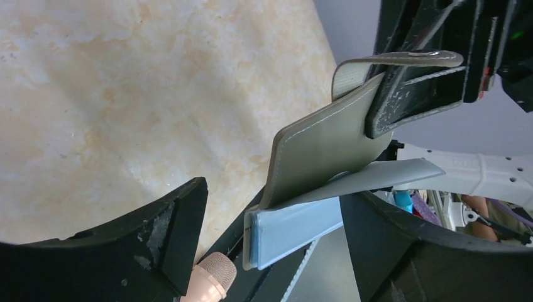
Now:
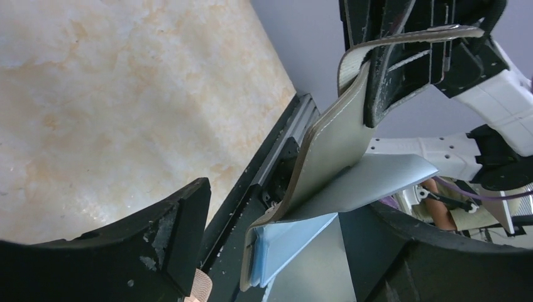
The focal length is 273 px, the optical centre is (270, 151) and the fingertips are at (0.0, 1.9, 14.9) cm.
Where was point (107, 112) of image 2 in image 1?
[159, 92]
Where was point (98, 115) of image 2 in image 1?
[152, 94]
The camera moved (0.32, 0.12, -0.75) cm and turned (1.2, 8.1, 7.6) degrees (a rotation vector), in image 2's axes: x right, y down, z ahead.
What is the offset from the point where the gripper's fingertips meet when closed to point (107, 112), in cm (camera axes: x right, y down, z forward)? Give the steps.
Match in image 1: (159, 92)
Lens distortion: small
Without the rotation = (159, 92) rotated by (-1.2, -8.1, -7.6) degrees = (104, 113)
Disparity in x = 104 − 107 = -3 px, too small to triangulate
Depth ≈ 29.9 cm
Right of the camera ≈ -18.2 cm
Down from the camera ≈ -4.2 cm
Offset = (right, down, depth) − fingertips = (-18.2, -4.2, 29.9) − (0.0, 1.9, 14.9) = (-18.2, -6.1, 15.0) cm
Is that point where the fingertips would close? no
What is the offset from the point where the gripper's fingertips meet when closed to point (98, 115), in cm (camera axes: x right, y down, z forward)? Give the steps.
Match in image 1: (152, 94)
Lens distortion: small
Without the rotation = (152, 94) rotated by (-1.2, -8.1, -7.6) degrees = (97, 116)
Disparity in x = 97 − 98 = -1 px, too small to triangulate
Depth ≈ 29.1 cm
Right of the camera ≈ -18.6 cm
Down from the camera ≈ -3.8 cm
Offset = (right, down, depth) − fingertips = (-18.6, -3.8, 29.1) − (0.0, 1.9, 14.9) = (-18.6, -5.7, 14.2) cm
Is that point where the fingertips would close? no
